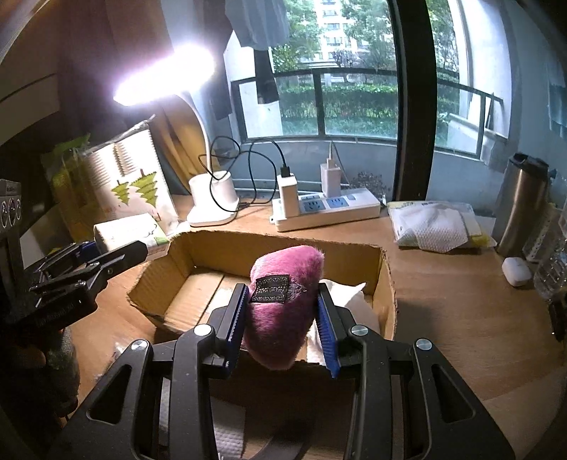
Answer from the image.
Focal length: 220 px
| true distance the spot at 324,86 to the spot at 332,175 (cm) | 22.9 |
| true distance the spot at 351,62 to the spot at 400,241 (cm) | 38.5 |
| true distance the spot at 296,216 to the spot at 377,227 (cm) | 13.8 |
